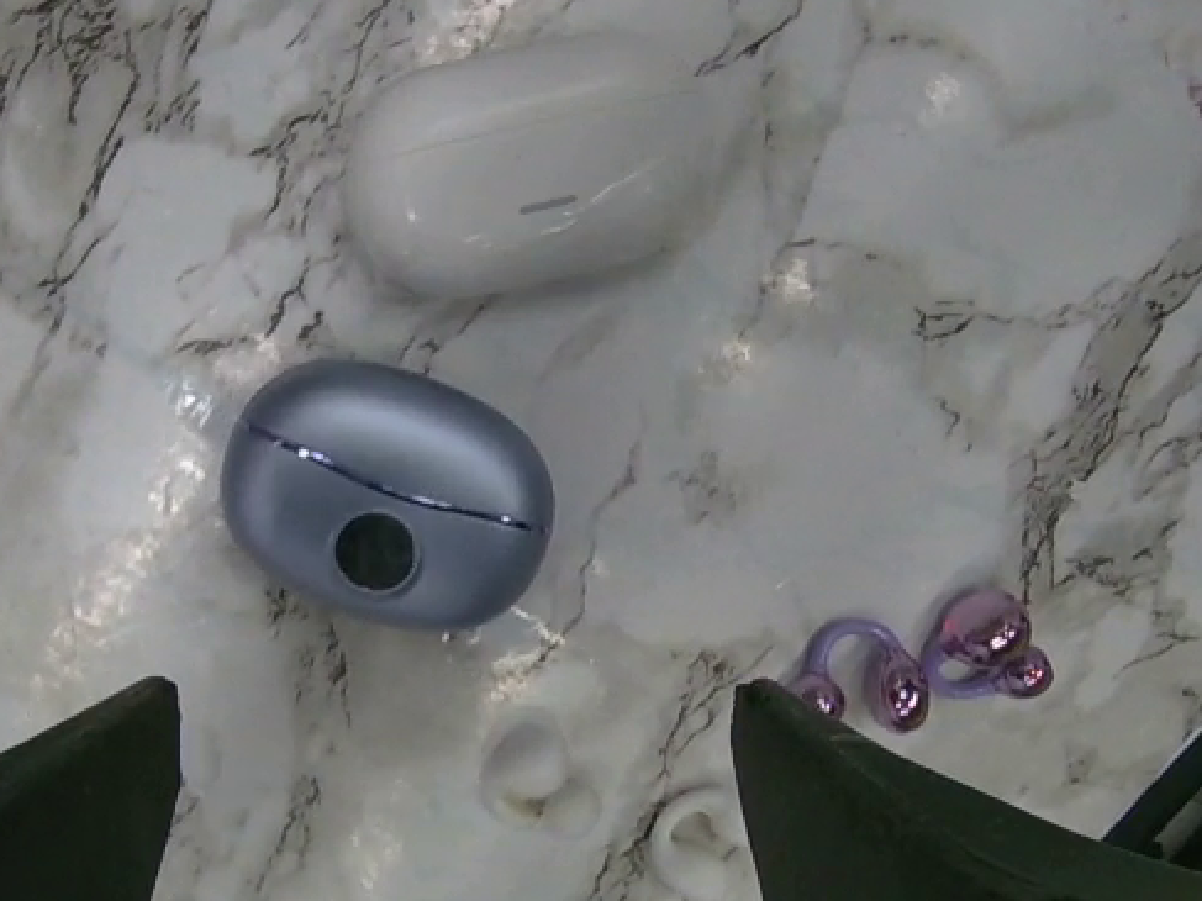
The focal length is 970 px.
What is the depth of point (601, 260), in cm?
17.9
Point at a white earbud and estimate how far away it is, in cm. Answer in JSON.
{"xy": [697, 828], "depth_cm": 22.9}
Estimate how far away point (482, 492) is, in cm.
17.7
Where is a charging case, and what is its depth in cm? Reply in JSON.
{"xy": [517, 169], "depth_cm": 16.7}
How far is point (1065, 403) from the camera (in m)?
0.212
